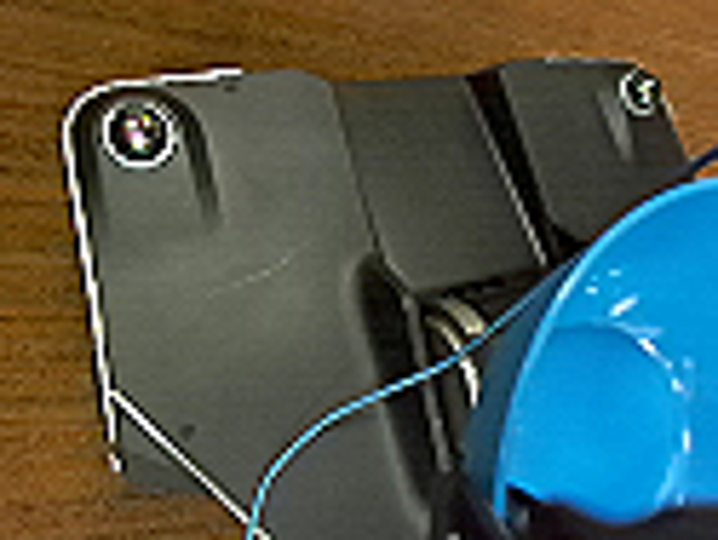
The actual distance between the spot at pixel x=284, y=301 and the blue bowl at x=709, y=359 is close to 12.1 inches.
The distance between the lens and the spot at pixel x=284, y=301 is 16.9 inches.
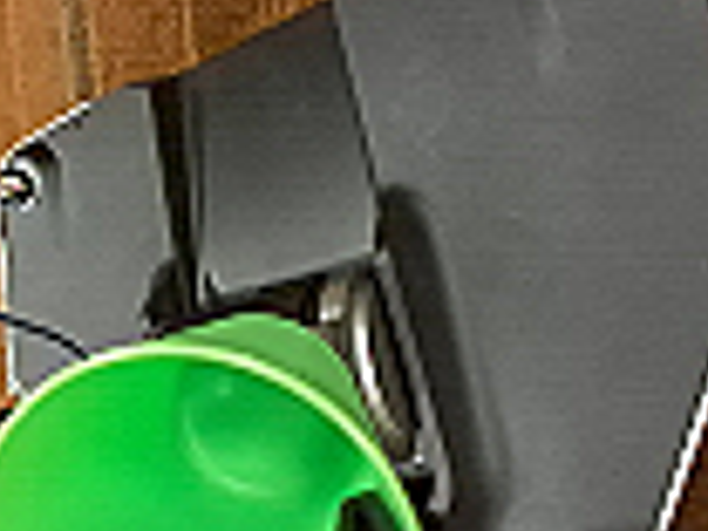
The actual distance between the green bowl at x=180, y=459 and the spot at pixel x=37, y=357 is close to 18.8 inches.
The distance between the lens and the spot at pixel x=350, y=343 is 14.4 inches.
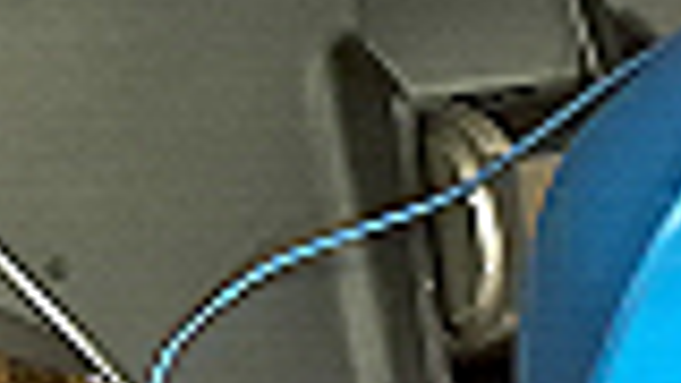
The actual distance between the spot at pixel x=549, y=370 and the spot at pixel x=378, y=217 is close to 10.4 inches.
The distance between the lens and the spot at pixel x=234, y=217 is 15.9 inches.
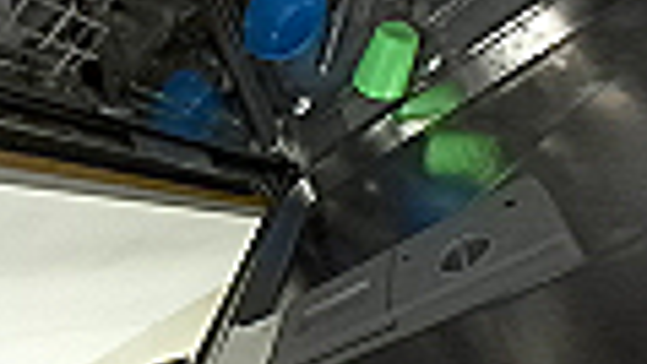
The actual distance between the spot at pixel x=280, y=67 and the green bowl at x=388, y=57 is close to 11.7 inches.
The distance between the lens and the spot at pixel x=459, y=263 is 10.7 inches.
